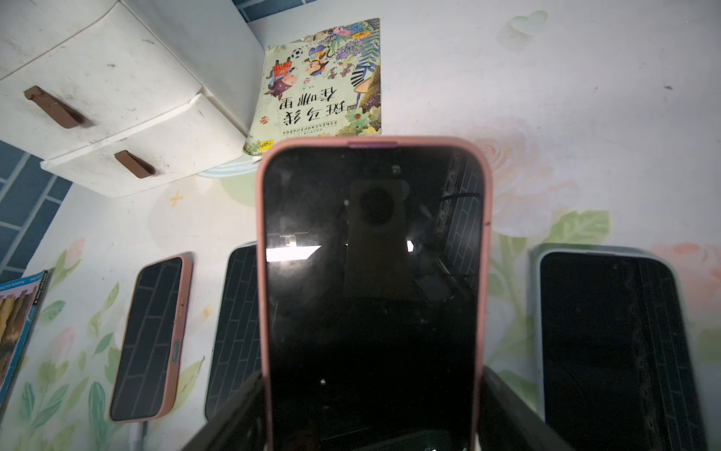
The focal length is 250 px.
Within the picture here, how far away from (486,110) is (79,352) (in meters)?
0.53

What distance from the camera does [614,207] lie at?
0.19 metres

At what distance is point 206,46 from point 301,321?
1.065ft

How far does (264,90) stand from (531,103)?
327mm

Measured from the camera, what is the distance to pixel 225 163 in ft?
1.13

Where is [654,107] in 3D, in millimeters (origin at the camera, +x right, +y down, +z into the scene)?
(232, -94, 201)

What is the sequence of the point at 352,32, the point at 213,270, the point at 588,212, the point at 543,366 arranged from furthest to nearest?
the point at 352,32 > the point at 213,270 > the point at 588,212 > the point at 543,366

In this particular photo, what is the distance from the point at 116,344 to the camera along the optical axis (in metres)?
0.29

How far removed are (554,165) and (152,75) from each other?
36.8 cm

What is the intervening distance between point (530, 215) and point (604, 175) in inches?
2.41

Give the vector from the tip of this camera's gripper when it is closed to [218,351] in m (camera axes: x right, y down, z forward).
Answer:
(-0.137, 0.051, 0.141)

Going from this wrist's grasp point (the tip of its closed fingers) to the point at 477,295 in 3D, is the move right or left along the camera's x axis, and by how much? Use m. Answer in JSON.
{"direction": "right", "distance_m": 0.034}

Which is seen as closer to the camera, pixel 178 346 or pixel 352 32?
pixel 178 346

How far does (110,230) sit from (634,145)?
61.9 cm

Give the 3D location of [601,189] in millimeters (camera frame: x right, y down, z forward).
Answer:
(181, -32, 193)

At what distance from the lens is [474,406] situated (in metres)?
0.08

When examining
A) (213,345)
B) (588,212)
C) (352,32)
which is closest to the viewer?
(588,212)

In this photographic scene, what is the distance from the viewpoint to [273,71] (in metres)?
0.37

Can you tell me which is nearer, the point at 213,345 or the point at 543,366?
the point at 543,366

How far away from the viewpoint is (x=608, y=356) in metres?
0.15

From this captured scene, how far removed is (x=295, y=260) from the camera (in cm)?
7.8

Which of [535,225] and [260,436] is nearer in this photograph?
[260,436]

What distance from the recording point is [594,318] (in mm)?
159

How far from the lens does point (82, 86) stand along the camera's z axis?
0.24 m

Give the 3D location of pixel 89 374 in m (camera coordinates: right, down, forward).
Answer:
(-0.316, 0.151, 0.291)

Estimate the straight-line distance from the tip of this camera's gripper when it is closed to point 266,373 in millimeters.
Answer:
36

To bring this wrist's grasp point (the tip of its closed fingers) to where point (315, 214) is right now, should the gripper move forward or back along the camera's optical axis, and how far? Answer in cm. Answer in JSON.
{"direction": "back", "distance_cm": 1.9}
